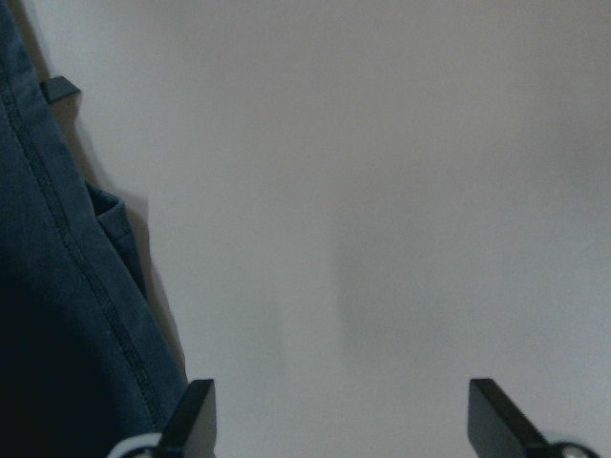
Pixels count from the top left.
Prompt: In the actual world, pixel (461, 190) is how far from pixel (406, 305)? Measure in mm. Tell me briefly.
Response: Just about 70 mm.

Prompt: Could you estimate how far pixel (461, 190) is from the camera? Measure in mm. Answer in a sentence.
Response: It's 237 mm away.

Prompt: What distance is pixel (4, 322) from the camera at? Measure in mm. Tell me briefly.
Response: Somewhere near 233 mm.

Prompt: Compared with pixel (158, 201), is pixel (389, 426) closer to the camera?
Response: Yes.

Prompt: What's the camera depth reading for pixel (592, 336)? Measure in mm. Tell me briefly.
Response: Approximately 213 mm.

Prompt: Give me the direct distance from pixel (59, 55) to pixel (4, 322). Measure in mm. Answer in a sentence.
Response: It's about 167 mm.

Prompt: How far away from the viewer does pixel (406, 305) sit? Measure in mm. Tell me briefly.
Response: Maybe 223 mm.

